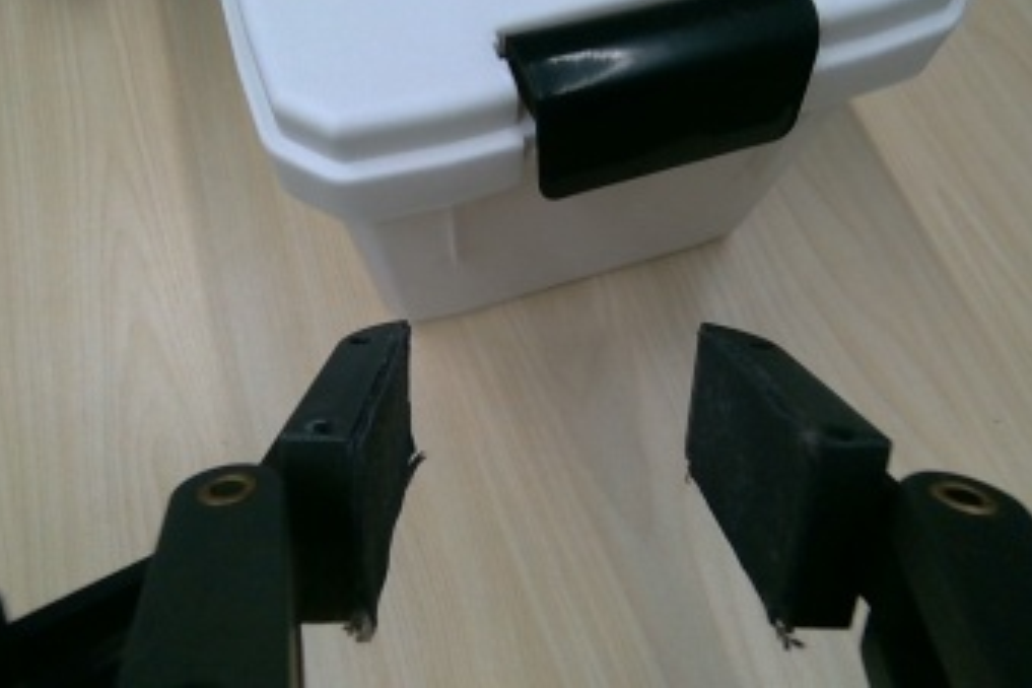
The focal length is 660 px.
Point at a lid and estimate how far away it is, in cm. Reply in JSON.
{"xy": [385, 101], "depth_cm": 13.7}
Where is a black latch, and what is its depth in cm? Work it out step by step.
Pixel: (665, 86)
Endpoints: (533, 116), (818, 40)
Size in pixels = √((818 - 533)² + (116 - 40)²) = 295 px
True size ≈ 6.6 cm
Depth = focal length × true size / size in pixels = 660 × 6.6 / 295 = 14.8 cm
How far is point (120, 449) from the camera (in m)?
0.259
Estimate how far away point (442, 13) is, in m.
0.144
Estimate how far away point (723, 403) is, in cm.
9.2
